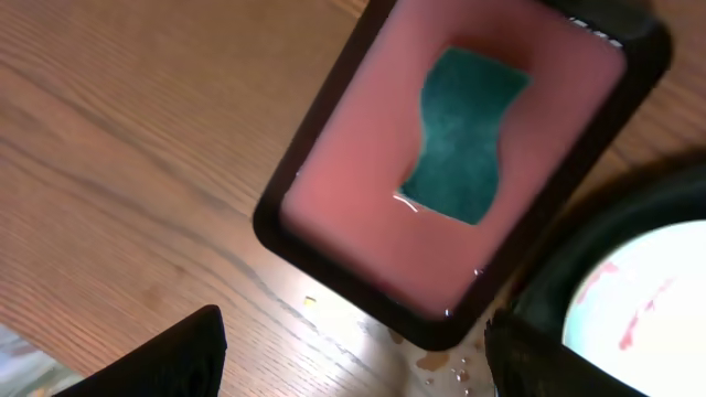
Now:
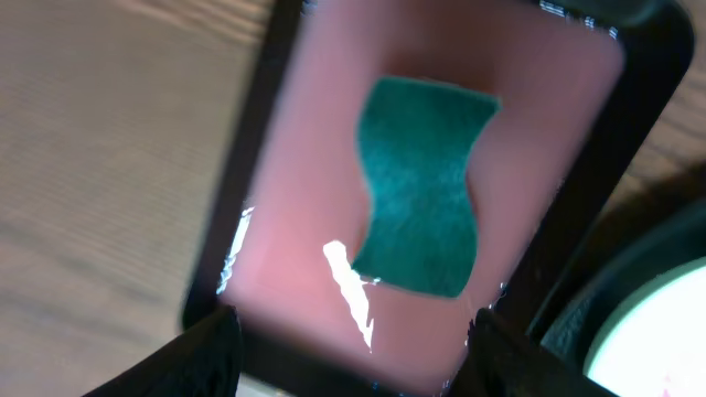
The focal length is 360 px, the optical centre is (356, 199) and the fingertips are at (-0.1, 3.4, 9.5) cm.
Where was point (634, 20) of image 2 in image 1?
[634, 36]
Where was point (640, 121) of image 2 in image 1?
[624, 112]
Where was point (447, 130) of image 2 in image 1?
[490, 93]
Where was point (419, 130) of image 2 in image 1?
[471, 90]
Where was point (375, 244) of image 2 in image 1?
[422, 172]
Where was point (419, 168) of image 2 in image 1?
[465, 119]
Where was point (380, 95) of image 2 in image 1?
[447, 59]
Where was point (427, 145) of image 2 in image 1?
[474, 102]
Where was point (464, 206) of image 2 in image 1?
[493, 156]
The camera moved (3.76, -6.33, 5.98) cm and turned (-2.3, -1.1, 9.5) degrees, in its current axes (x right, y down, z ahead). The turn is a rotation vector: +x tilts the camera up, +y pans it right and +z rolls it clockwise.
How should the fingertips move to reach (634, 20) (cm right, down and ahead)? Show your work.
Same point in image 1: (634, 36)
Lens distortion: small
Without the rotation = (634, 36) rotated by (2.3, 1.1, -9.5) degrees = (618, -31)
Shift in y = -31 - 20 = -51 px
Pixels from centre = -31 - 199 = -230 px
Depth = (focal length * move down - pixels from centre * move ahead) / shift = (360 * (-6.33) - (-230) * 5.98) / (-51) = (-2278.8 - (-1375.4)) / (-51) = -903.4 / (-51) = 17.7 cm
Right of the camera ~ 13.9 cm
Down from the camera ~ -9.0 cm
Offset = (right, down, depth) - fingertips = (13.9, -9.0, 17.7) - (-0.1, 3.4, 9.5) = (14.0, -12.4, 8.2) cm
Would closing now pinch that exact spot? no
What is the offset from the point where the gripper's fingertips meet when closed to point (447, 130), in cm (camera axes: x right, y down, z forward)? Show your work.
Same point in image 1: (490, 93)
Lens distortion: small
Without the rotation = (490, 93) rotated by (2.3, 1.1, -9.5) degrees = (479, 55)
Shift in y = 55 - 130 = -75 px
Pixels from centre = 55 - 199 = -144 px
Depth = (focal length * move down - pixels from centre * move ahead) / shift = (360 * (-6.33) - (-144) * 5.98) / (-75) = (-2278.8 - (-861.12)) / (-75) = -1417.68 / (-75) = 18.9 cm
Right of the camera = (x - centre x) * depth / focal length = (447 - 356) * 18.9 / 360 = 4.8 cm
Down from the camera = (y - centre y) * depth / focal length = (130 - 199) * 18.9 / 360 = -3.6 cm
Offset = (right, down, depth) - fingertips = (4.8, -3.6, 18.9) - (-0.1, 3.4, 9.5) = (4.9, -7.0, 9.4) cm
Would closing now pinch that exact spot? no
